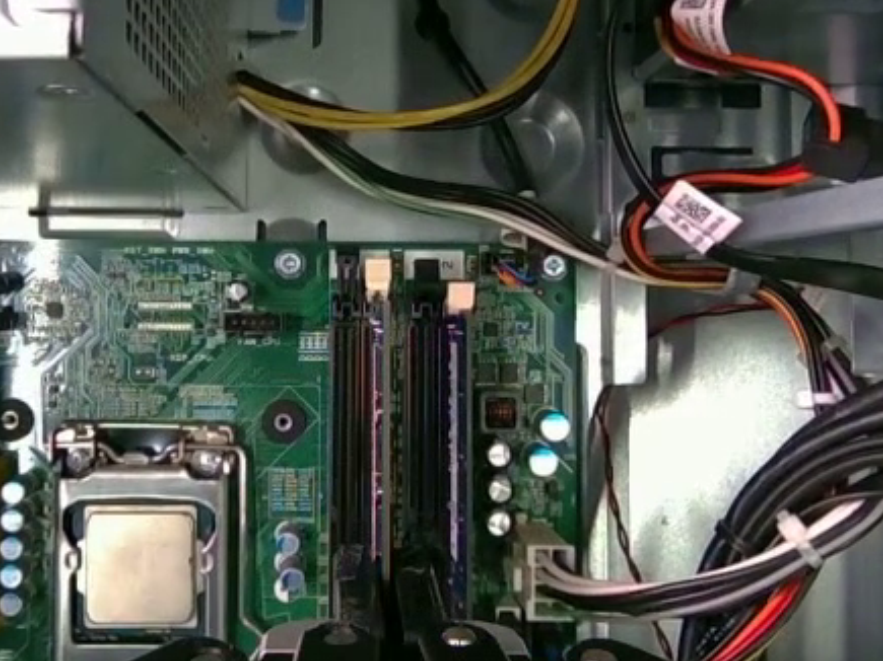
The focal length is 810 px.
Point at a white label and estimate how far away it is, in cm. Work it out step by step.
Position in the image: (699, 7)
Endpoints: (673, 8), (723, 10)
Span in pixels = sqrt((723 - 673)**2 + (10 - 8)**2) = 50 px
Real span ~ 1.1 cm
Distance = focal length * real span / span in pixels = 810 * 1.1 / 50 = 17.8 cm
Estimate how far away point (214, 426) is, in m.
0.218
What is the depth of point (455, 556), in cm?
20.1
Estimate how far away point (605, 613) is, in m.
0.183
